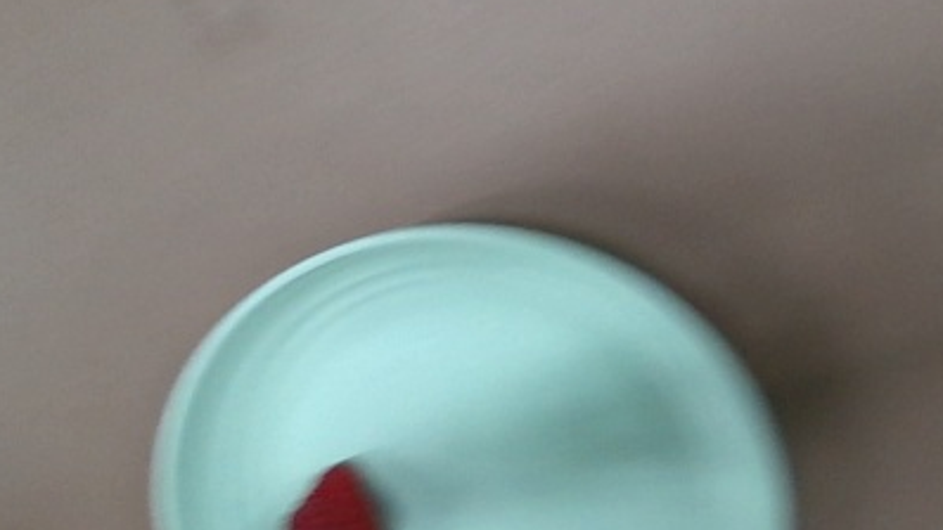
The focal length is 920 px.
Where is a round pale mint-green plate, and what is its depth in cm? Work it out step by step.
Position in the image: (567, 467)
Endpoints: (152, 506), (792, 506)
Size in the image = 792 − 152 = 640 px
Physical size ≈ 19.9 cm
Depth = focal length × physical size ÷ size in the image = 920 × 19.9 ÷ 640 = 28.6 cm
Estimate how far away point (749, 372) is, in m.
0.290
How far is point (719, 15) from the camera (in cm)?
25.8
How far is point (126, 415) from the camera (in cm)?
31.0
